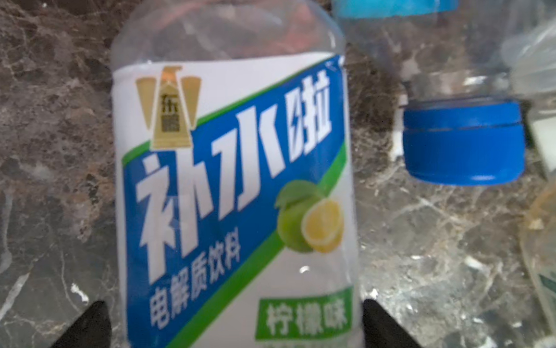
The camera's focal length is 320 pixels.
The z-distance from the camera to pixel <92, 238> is thirteen centimetres.
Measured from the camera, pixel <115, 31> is twelve centimetres away.
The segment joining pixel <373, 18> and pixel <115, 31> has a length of ten centimetres.
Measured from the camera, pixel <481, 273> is fifteen centimetres away.
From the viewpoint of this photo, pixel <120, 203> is seven centimetres away.
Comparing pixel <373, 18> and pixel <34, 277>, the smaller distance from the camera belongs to pixel <373, 18>.
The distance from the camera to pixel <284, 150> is seven centimetres.
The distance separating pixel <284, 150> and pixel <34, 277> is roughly thirteen centimetres.
